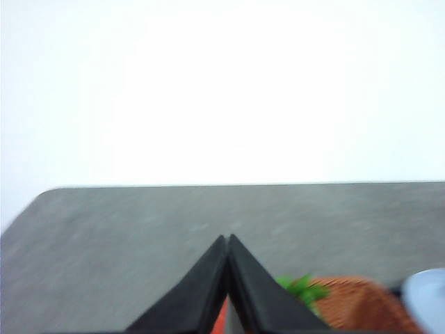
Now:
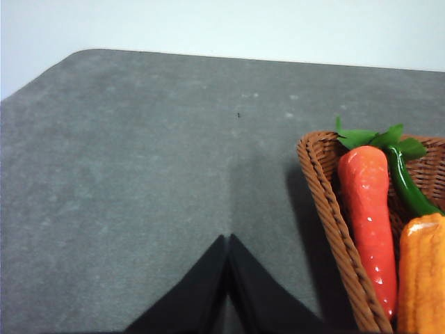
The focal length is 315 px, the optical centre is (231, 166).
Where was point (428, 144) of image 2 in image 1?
[331, 285]
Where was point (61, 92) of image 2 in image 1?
[28, 246]
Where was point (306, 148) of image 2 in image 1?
hidden
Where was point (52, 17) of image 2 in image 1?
[18, 165]
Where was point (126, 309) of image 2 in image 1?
out of view
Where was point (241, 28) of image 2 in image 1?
[189, 163]
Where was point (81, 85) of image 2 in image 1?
[46, 235]
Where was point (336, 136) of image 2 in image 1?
hidden
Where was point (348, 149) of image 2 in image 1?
hidden
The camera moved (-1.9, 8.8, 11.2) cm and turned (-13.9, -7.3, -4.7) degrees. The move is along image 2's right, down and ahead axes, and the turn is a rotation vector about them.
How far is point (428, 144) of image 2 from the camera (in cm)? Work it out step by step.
In image 1: (331, 285)
Lens distortion: small
Without the rotation = (331, 285) rotated by (13.9, 7.3, 4.7) degrees = (362, 216)
Disparity in y = 216 - 144 = 72 px
Pixels from centre = 216 - 166 = 50 px
Depth = (focal length · move down - pixels from centre · move ahead) / disparity = (315 · 8.8 - 50 · 11.2) / 72 = (2772 - 560) / 72 = 2212 / 72 = 30.7 cm
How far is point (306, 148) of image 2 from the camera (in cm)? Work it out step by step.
In image 1: hidden, so can't triangulate
Depth by eye ≈ 28.5 cm
